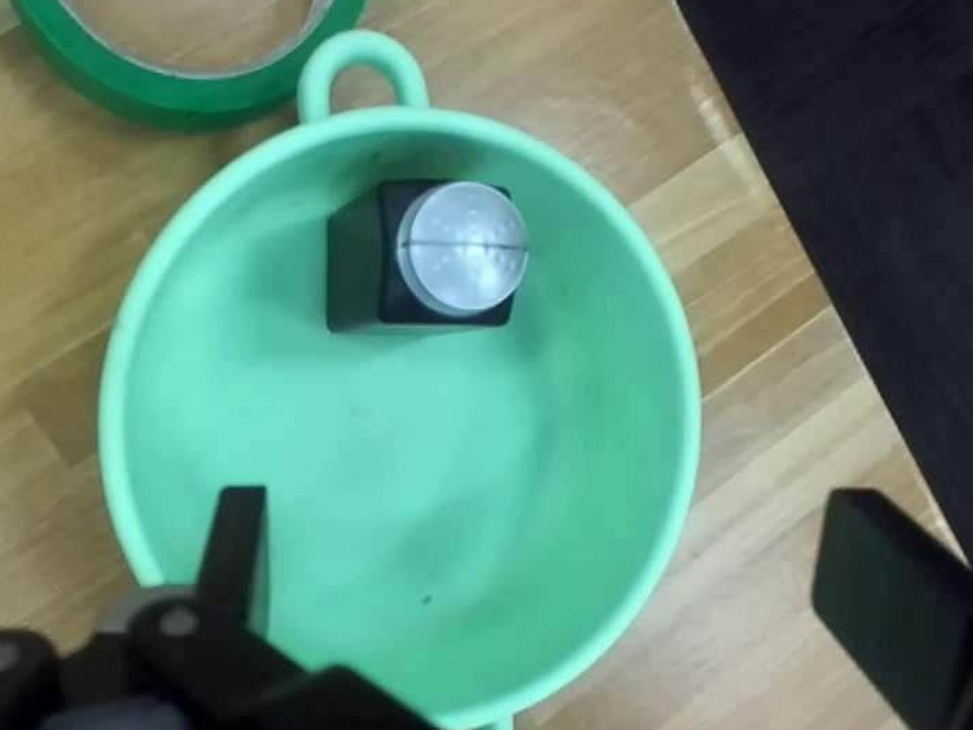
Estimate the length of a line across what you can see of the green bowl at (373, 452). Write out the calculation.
Physical size ≈ 15.4 cm
Edges: (157, 239), (660, 575)
Size in the image = √((660 − 157)² + (575 − 239)²) = 605 px
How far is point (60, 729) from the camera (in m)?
0.107
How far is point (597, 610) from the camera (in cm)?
27.1
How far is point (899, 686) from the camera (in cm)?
13.8
